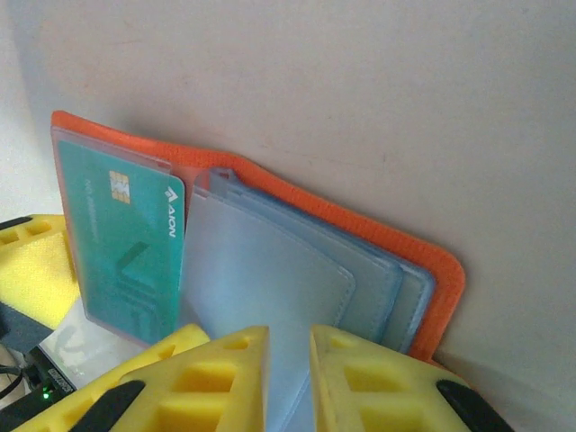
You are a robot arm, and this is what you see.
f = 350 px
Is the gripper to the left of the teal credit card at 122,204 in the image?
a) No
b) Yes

a)

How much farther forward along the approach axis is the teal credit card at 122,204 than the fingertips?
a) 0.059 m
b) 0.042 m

b)

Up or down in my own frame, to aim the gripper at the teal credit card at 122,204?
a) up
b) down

a)

